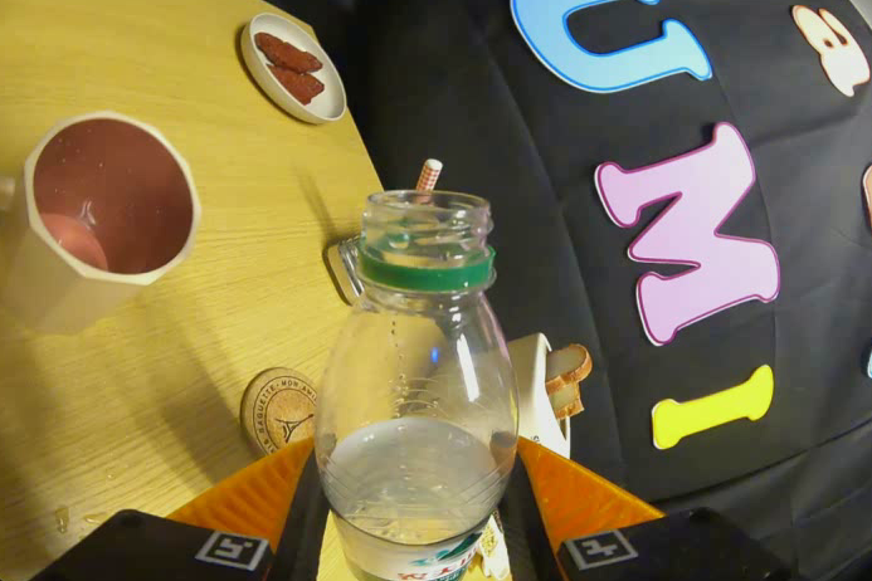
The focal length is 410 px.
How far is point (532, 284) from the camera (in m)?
0.661
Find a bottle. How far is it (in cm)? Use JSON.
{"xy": [418, 394], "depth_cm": 9.3}
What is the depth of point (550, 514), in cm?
8.4
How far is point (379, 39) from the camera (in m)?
0.615
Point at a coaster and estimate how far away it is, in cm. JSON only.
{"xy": [277, 409], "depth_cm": 27.3}
